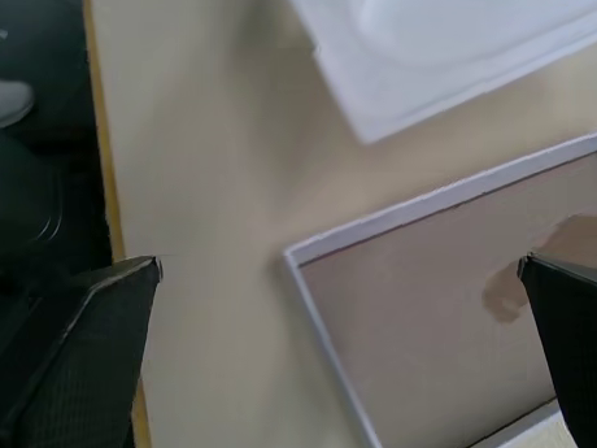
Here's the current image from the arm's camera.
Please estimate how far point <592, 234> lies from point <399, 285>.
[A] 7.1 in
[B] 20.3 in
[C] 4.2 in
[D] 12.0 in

C

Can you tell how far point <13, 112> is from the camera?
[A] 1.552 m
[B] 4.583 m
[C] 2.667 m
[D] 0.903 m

D

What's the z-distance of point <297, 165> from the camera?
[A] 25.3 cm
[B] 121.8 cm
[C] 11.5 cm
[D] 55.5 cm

A

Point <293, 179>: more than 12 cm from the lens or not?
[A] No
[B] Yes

B

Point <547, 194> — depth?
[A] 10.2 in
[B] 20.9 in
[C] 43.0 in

A

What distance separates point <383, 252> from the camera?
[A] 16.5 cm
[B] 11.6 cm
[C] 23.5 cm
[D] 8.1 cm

C

